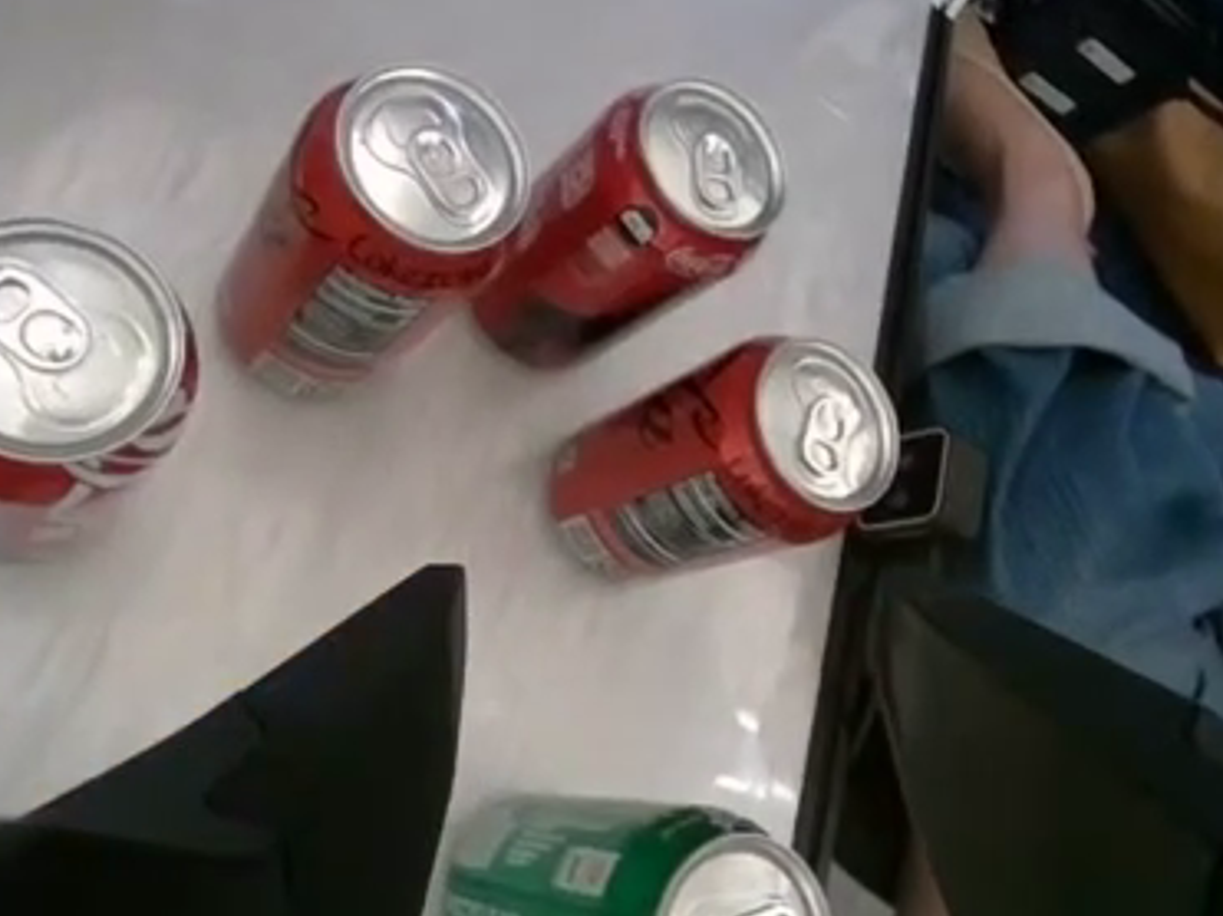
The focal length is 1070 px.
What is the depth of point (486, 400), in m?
0.410
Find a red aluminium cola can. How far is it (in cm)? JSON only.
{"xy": [651, 209], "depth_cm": 31.9}
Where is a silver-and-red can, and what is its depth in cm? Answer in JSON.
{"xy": [37, 367], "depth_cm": 21.9}
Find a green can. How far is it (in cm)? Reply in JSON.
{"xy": [631, 911], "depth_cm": 26.4}
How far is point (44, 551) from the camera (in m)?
0.323
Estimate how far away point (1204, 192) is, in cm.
106.5
